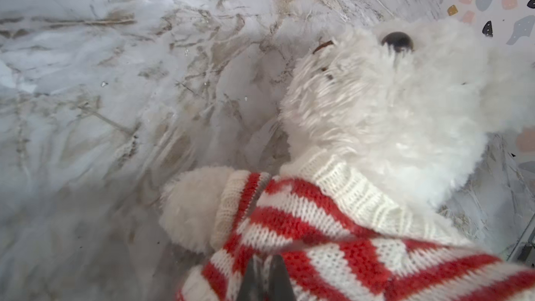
Are the gripper fingertips closer than 4.3 inches to the sweater at pixel x=391, y=279? Return a boolean.

True

Are the gripper fingertips closer than 2.5 inches to the fluffy cream teddy bear at pixel x=401, y=94? Return a boolean.

False

